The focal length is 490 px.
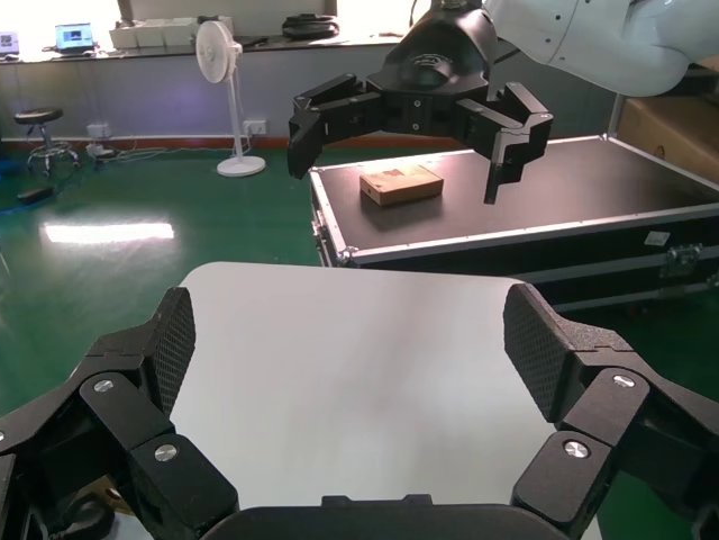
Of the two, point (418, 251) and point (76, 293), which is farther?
point (76, 293)

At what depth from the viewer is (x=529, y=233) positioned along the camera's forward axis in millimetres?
1523

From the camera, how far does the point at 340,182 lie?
1.809 metres

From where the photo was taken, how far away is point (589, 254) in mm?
1645

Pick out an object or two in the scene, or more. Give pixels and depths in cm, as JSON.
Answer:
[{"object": "black flight case", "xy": [558, 197], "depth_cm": 175.2}]

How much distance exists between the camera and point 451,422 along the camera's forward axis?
0.565m

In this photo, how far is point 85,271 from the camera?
7.764ft

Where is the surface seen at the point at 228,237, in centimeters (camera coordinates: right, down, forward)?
(-74.1, -18.1, 270.9)

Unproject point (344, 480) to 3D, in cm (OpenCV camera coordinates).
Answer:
(-1.6, 21.7, 49.9)

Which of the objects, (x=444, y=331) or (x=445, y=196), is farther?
(x=445, y=196)

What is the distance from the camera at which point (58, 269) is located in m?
2.374

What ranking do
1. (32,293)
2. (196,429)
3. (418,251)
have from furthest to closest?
(32,293)
(418,251)
(196,429)

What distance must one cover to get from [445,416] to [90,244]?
2606 millimetres

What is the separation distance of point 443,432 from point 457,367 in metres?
0.109

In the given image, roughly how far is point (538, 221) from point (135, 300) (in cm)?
172.3

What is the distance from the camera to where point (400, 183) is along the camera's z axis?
5.612 ft

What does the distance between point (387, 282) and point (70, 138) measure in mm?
4132

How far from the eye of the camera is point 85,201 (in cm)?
307.9
